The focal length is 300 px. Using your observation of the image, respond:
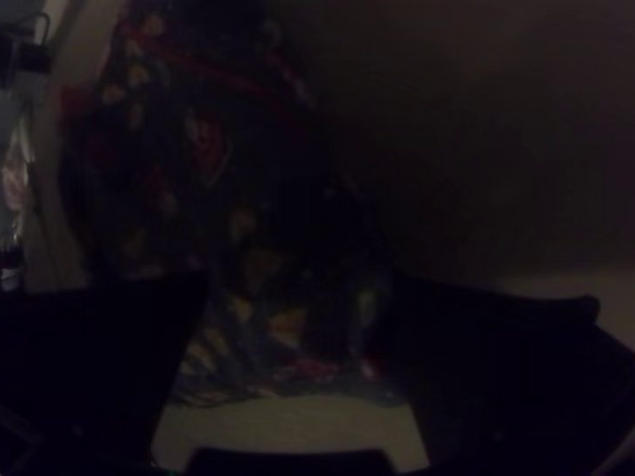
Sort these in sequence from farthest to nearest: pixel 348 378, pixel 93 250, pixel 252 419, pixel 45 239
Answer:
1. pixel 45 239
2. pixel 252 419
3. pixel 93 250
4. pixel 348 378

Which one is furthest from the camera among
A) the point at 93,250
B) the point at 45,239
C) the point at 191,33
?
the point at 45,239

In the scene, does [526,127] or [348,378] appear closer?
[526,127]

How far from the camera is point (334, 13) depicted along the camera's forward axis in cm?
10.9

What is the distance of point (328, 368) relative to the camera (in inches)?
4.75

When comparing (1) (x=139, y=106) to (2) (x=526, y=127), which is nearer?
(2) (x=526, y=127)

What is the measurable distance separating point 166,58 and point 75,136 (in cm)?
10.1

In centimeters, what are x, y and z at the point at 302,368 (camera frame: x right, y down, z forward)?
(-0.6, 5.8, 12.4)

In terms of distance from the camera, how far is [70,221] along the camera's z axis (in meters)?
0.146

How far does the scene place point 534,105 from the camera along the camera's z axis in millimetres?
87

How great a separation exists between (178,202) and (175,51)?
70 millimetres

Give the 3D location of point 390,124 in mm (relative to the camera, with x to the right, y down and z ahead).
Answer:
(30, -44, 112)

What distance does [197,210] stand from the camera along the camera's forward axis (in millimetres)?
120

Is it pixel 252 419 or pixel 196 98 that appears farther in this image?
pixel 252 419

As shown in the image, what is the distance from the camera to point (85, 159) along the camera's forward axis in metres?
0.136

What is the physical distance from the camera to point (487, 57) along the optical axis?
0.296ft

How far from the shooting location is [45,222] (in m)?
0.288

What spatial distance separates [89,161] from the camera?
0.136 metres

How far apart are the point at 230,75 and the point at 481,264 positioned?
0.117 metres

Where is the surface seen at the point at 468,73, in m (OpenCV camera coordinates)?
(0.061, -0.062, 0.095)

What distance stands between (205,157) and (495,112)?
11.3 centimetres

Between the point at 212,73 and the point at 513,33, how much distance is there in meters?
0.121
